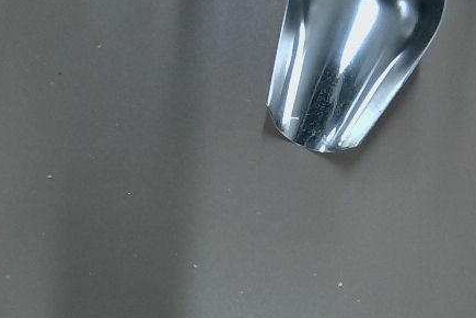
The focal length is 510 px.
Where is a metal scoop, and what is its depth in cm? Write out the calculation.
Pixel: (363, 14)
Edges: (282, 26), (419, 58)
Size in pixels = √((419 − 282)² + (58 − 26)²) = 141 px
Physical size ≈ 9.3 cm
Depth = focal length × physical size ÷ size in pixels = 510 × 9.3 ÷ 141 = 33.6 cm
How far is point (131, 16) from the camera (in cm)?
35.2
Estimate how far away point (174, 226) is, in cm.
35.5
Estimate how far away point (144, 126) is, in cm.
35.4
